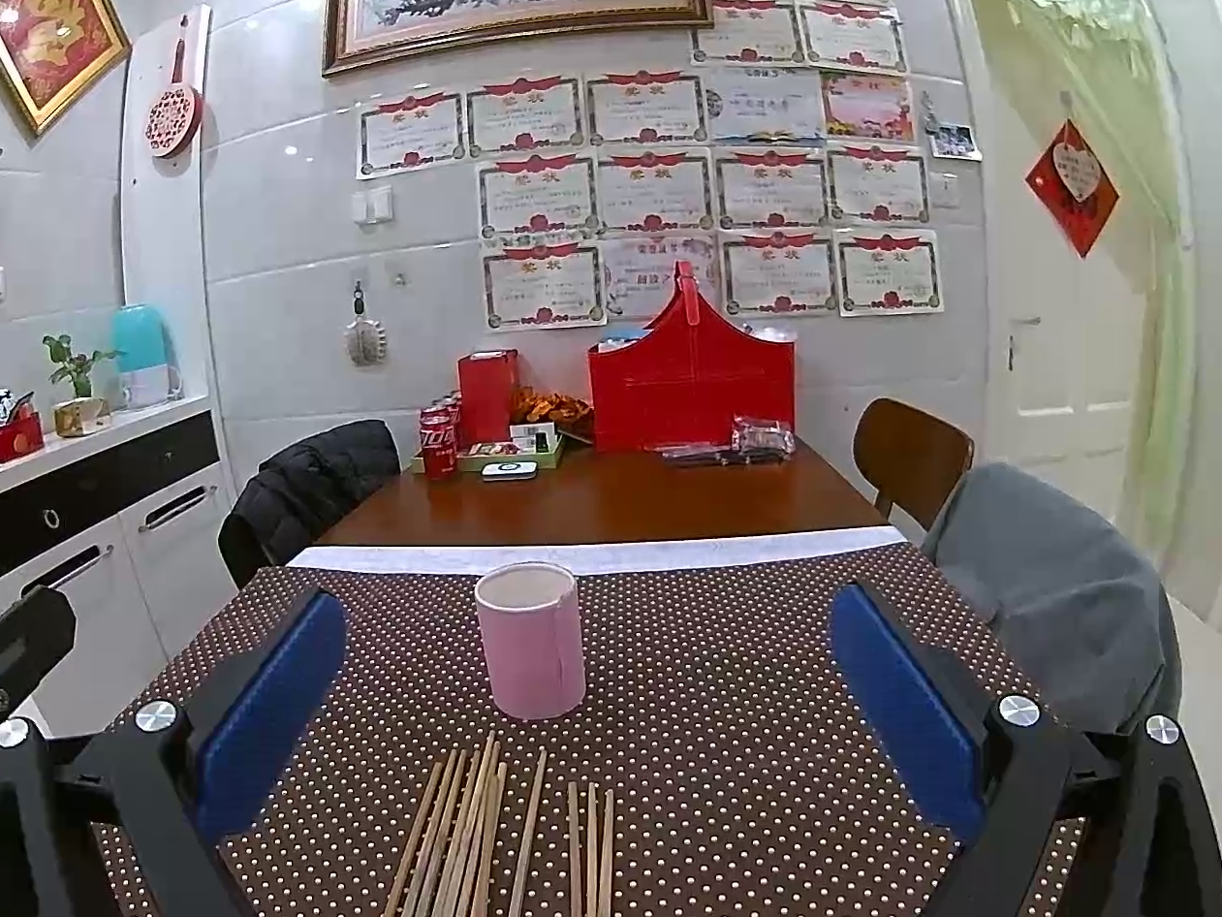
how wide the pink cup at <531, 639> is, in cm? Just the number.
7.7
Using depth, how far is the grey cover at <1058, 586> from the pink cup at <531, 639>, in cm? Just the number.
54.2
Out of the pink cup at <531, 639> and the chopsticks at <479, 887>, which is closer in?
chopsticks
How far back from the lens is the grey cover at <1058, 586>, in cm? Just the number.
47.0
